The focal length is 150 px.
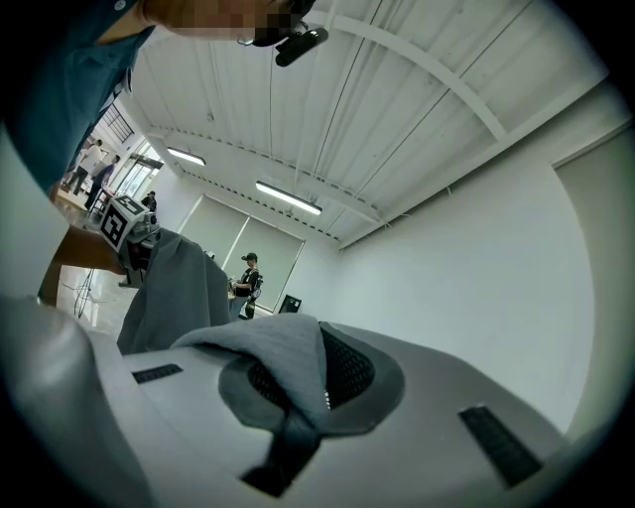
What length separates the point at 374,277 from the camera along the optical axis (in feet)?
6.864

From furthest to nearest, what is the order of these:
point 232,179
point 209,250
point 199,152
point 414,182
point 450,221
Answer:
1. point 209,250
2. point 232,179
3. point 199,152
4. point 414,182
5. point 450,221

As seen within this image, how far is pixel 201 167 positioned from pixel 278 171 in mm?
2605

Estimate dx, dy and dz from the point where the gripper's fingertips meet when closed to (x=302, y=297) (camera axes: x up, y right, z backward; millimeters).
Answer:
(-1077, -408, -3569)

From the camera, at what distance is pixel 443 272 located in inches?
40.72

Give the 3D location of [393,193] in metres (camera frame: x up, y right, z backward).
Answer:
(0.792, 1.012, -1.830)

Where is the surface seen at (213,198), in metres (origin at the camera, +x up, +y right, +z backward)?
(1.557, -3.045, -3.702)

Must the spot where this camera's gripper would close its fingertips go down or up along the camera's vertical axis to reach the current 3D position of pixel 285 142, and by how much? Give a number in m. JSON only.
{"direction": "up", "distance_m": 1.506}

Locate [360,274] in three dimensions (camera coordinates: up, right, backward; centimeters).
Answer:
(-38.5, 73.8, -255.9)

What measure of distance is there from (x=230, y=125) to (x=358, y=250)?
3.141m

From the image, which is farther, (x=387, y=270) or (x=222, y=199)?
(x=222, y=199)

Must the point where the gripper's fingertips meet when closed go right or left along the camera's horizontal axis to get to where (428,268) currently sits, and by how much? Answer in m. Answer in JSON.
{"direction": "right", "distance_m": 1.033}

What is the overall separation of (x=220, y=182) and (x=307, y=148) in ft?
9.930

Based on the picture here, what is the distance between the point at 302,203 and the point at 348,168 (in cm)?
89.3

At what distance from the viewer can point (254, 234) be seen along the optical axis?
386.3cm

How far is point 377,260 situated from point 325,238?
2.066 metres

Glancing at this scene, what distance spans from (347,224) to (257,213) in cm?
243.8

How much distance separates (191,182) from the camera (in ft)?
11.548

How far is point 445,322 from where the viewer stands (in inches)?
32.35

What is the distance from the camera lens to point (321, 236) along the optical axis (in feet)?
13.332

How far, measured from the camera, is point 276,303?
12.106 feet

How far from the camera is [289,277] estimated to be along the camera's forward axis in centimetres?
374.5

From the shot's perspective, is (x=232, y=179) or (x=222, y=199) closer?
(x=232, y=179)

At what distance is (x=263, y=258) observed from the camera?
3.818m

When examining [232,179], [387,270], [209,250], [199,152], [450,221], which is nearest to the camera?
[450,221]

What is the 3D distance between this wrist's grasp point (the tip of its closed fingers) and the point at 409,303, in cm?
152.8

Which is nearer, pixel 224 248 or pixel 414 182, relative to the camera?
pixel 414 182
